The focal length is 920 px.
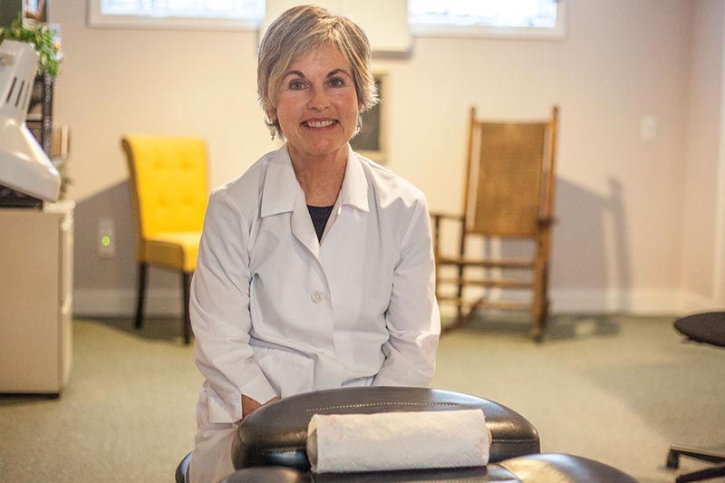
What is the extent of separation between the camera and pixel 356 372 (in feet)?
5.31

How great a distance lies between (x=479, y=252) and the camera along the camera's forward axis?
5227 millimetres

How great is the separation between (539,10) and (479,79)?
1.69 ft

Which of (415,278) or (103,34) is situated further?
(103,34)

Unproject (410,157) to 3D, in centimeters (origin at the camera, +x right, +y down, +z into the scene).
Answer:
(26, -47, 512)

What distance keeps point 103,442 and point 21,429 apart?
287mm

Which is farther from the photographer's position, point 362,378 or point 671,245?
point 671,245

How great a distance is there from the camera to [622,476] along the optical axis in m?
1.12

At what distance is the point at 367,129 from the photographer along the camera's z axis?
5.07 m

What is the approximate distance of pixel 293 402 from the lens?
1.26 metres

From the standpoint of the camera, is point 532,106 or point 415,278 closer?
point 415,278

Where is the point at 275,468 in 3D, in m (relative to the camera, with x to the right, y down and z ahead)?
(-0.11, 0.28, 1.13)

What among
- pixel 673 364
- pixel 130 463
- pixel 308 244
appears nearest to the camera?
pixel 308 244

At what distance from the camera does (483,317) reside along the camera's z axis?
509 cm

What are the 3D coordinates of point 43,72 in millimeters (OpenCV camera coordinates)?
(-1067, -566, 3084)

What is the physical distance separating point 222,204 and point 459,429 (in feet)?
2.23

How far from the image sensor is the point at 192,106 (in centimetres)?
497

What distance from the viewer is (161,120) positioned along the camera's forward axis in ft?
16.3

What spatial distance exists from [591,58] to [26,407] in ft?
11.6

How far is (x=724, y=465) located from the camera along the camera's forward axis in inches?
96.3

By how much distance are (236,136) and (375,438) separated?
4043mm

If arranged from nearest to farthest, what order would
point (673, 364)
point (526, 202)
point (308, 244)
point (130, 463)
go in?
point (308, 244) < point (130, 463) < point (673, 364) < point (526, 202)

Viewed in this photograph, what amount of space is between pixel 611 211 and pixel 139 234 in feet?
8.61
